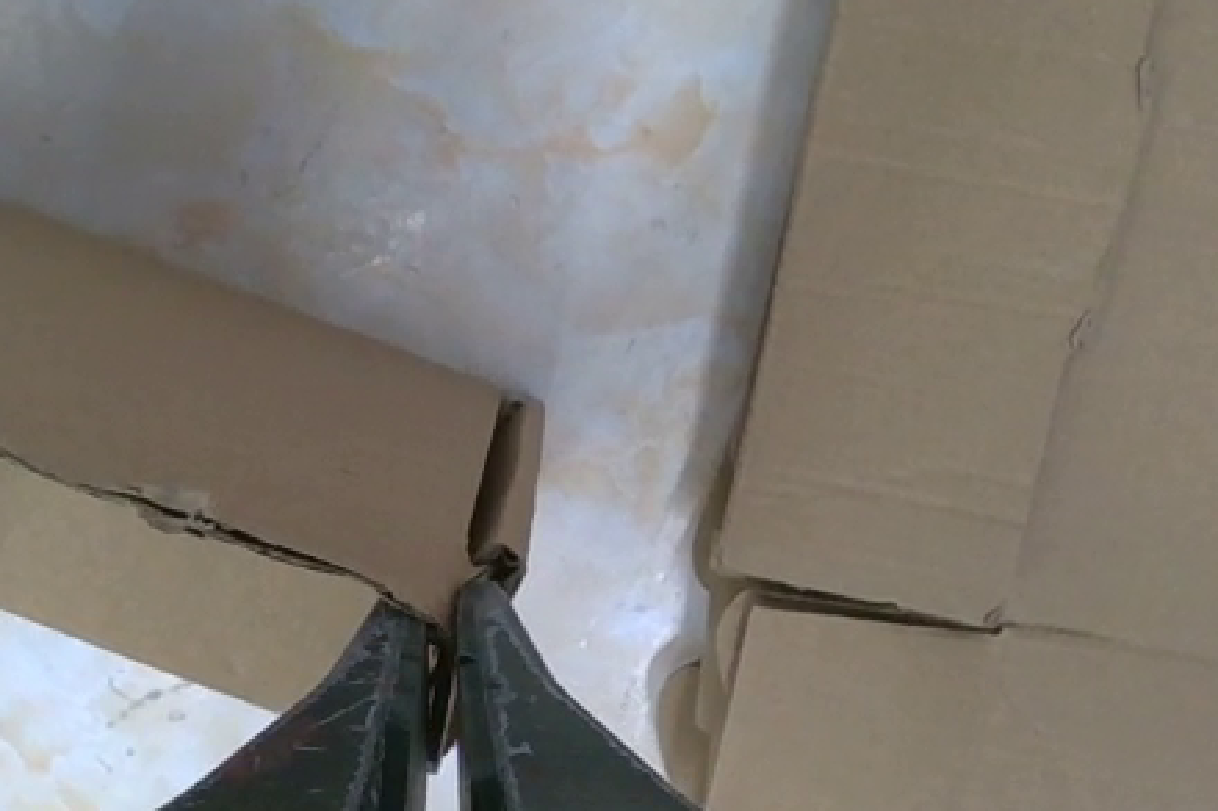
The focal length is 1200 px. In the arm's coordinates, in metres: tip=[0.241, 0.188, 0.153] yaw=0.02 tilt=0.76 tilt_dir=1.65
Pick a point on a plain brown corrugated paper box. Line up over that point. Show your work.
Plain brown corrugated paper box: at (1197, 416)
Where the gripper would land: (492, 460)
Gap right in the picture ≈ 0.150 m
Gap up in the picture ≈ 0.014 m
Picture right, in the arm's axes = (cos(yaw), sin(yaw)) = (cos(0.02), sin(0.02)) = (1.000, 0.020)
Picture up, in the arm's axes = (-sin(yaw), cos(yaw)) = (-0.020, 1.000)
Move = gap right × picture right + gap up × picture up = 0.150 × (1.000, 0.020) + 0.014 × (-0.020, 1.000) = (0.150, 0.017) m
New position = tip + move = (0.241, 0.188) + (0.150, 0.017) = (0.391, 0.205) m
Length of the move = √(0.150² + 0.017²) = 0.151 m
Lined up before moving (within 0.02 m)? 0.151 ≥ 0.02, so no
